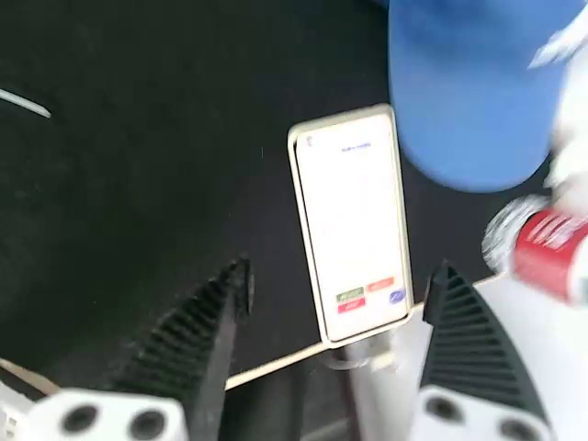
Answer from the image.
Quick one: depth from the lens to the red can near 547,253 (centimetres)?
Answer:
It's roughly 29.1 cm from the lens.
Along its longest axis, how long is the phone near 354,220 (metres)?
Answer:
Best guess, 0.173 m.
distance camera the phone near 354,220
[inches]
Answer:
Maybe 12.0 in.
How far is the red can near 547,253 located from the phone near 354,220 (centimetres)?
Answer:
About 13.4 cm apart.
